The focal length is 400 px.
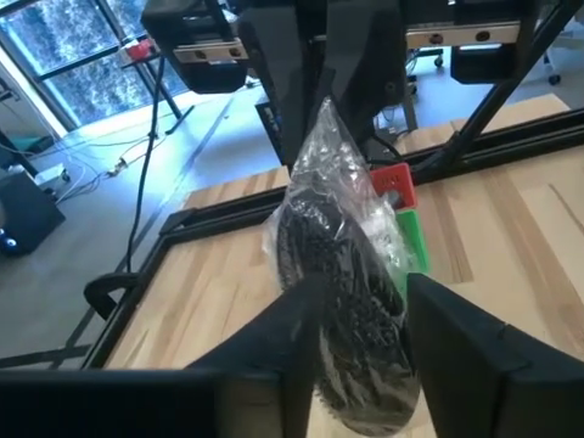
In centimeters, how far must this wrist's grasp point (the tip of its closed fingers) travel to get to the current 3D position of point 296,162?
6.8

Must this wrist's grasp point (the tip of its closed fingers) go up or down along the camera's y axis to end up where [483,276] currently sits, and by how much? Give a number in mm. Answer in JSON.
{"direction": "down", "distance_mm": 44}

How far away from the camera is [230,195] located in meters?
0.80

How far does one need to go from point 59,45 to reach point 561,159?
542.4cm

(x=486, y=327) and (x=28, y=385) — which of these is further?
(x=486, y=327)

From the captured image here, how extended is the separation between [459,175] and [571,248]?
0.692 feet

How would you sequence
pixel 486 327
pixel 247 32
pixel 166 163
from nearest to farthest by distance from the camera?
pixel 486 327
pixel 247 32
pixel 166 163

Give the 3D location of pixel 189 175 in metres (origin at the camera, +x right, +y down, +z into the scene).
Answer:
(-0.816, -0.345, 3.275)

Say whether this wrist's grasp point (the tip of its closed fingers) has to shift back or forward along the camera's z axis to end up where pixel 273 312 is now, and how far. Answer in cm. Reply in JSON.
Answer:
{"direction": "back", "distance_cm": 2.8}

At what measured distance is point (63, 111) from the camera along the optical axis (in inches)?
202.04

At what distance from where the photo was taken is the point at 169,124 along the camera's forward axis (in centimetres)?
454.8

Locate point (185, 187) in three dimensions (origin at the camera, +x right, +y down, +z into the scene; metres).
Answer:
(-0.798, -0.234, 3.095)

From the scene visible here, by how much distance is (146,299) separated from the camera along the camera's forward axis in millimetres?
639

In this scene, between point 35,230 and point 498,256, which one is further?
point 35,230

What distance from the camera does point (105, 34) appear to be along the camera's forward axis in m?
4.52

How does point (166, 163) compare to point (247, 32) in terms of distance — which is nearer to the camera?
point (247, 32)

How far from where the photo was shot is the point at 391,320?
4.55 inches

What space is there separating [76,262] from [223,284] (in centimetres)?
270.1

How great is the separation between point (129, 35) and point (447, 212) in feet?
15.93

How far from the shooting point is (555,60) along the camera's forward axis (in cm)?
258.9

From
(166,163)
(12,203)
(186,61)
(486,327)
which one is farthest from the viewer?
(166,163)

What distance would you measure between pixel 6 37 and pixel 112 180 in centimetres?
224.0

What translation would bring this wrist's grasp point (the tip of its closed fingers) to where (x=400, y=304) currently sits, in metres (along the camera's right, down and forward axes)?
(0.011, 0.006, 0.008)

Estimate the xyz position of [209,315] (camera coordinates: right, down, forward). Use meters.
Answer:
(-0.111, 0.132, 0.551)

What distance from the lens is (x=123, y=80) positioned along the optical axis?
15.721ft

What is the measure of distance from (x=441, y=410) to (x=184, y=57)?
8.30 inches

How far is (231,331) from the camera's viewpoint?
510 millimetres
